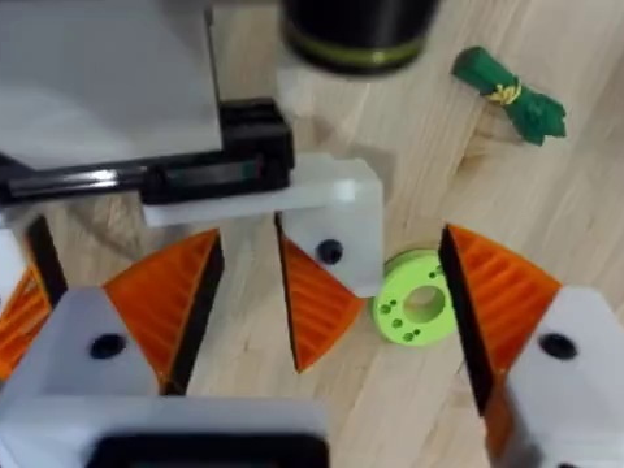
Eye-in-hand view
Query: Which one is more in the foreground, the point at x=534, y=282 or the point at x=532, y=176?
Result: Pretty sure it's the point at x=534, y=282.
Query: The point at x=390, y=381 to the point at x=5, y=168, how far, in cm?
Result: It comes to 39.2 centimetres.
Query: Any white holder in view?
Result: yes
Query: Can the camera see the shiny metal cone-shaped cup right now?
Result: no
